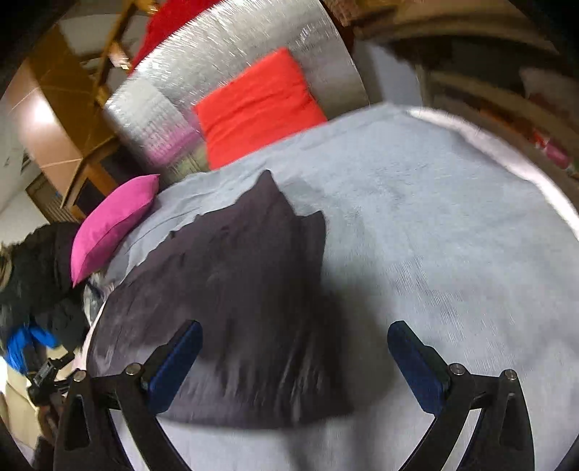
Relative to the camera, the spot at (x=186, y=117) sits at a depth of 705 mm.
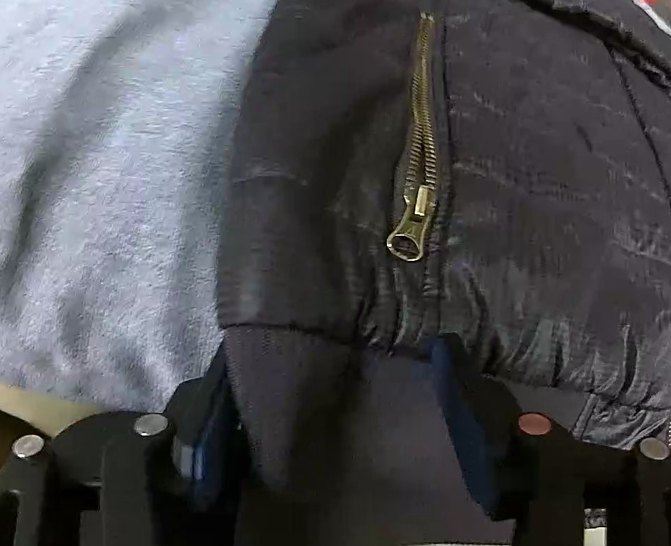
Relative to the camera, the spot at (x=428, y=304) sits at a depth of 134 mm.
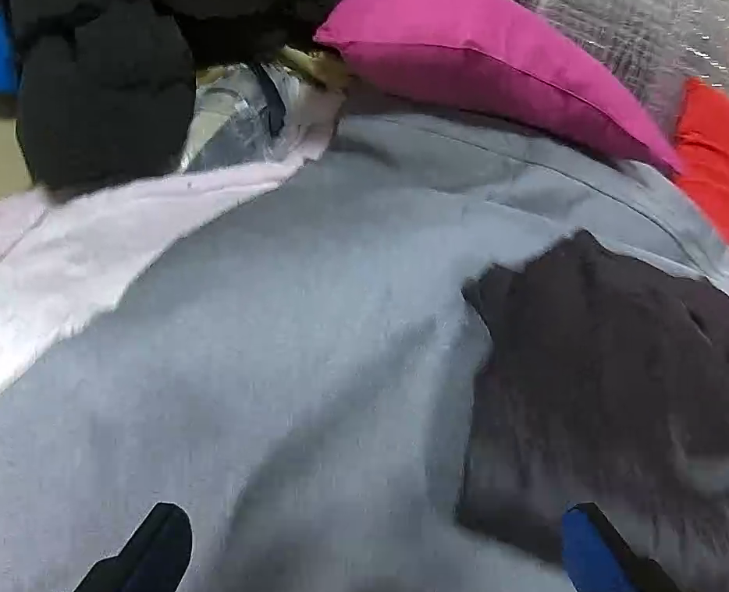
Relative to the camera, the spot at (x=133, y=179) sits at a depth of 376 mm.
